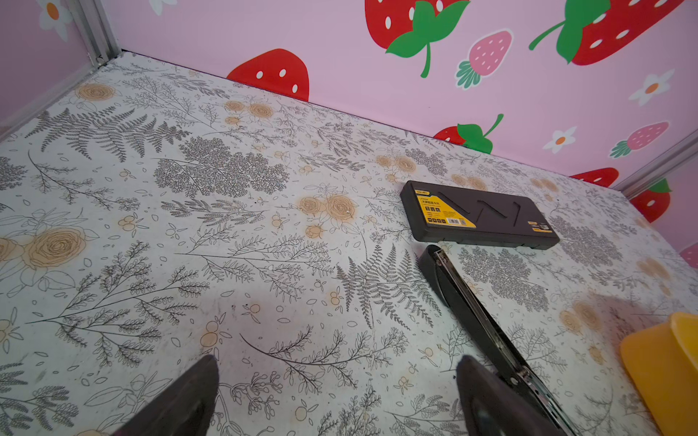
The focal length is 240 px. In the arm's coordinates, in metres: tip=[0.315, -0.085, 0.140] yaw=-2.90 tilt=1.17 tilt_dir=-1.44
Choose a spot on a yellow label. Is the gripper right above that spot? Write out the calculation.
Yellow label: at (441, 212)
Spot straight below the gripper: (294, 409)
Offset right in the picture ≈ 0.178 m
Offset up in the picture ≈ 0.211 m
Picture right, in the arm's axes = (cos(yaw), sin(yaw)) = (cos(-2.90), sin(-2.90)) = (-0.971, -0.239)
Picture up, in the arm's axes = (-sin(yaw), cos(yaw)) = (0.239, -0.971)
Move = offset right * picture right + offset up * picture up = 0.178 * (-0.971, -0.239) + 0.211 * (0.239, -0.971) = (-0.122, -0.247) m
Target = tip + move = (0.315, -0.085) + (-0.122, -0.247) = (0.193, -0.332) m
Distance to move = sqrt((-0.122)^2 + (-0.247)^2) = 0.275 m
Lined up (within 0.02 m)? 0.275 >= 0.02, so no
